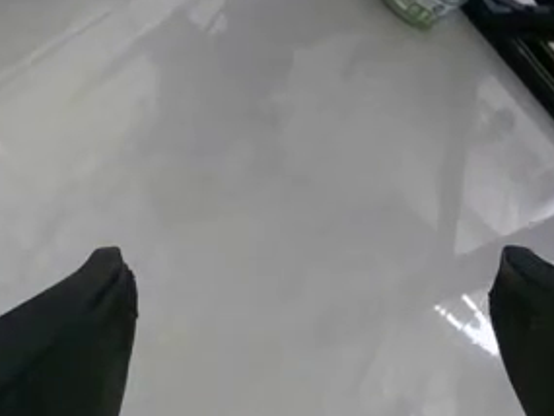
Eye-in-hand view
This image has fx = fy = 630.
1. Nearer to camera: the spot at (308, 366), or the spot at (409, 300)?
the spot at (308, 366)
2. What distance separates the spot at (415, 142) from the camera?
42.4 centimetres
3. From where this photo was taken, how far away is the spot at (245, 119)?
32.9 centimetres
